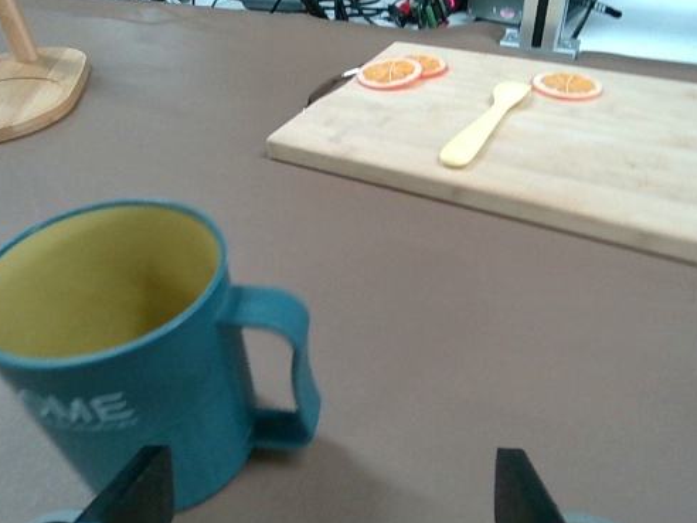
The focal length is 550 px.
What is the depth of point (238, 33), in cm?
65.9
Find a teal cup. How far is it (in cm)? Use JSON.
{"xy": [111, 315], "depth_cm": 23.3}
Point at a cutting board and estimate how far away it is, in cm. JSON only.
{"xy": [645, 166], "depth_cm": 37.1}
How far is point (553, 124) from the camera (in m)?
0.422
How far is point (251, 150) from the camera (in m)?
0.436
